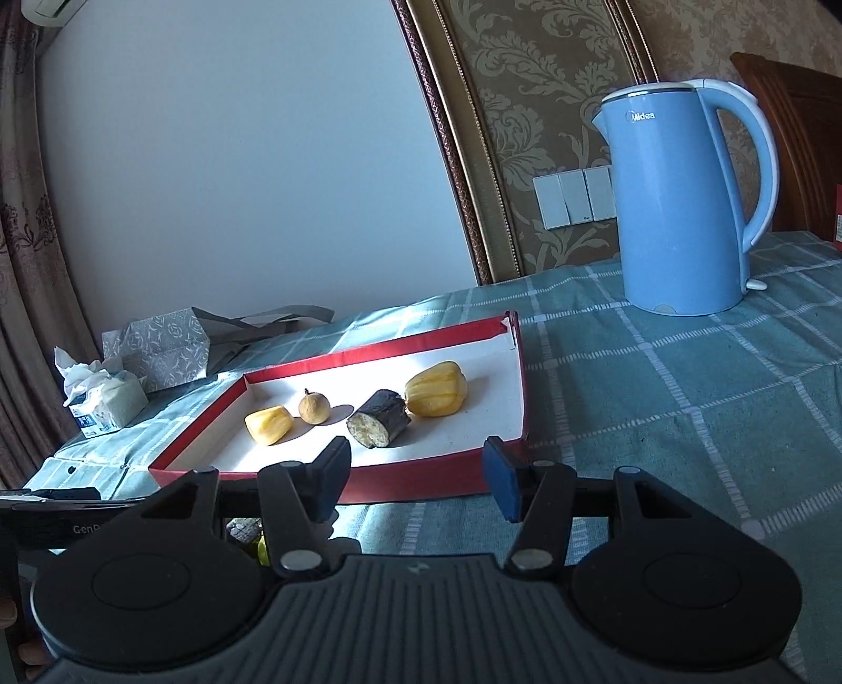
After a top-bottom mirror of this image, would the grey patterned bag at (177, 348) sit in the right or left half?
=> left
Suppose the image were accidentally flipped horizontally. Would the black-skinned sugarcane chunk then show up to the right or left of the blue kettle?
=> right
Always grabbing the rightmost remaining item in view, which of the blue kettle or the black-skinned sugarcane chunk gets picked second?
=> the black-skinned sugarcane chunk
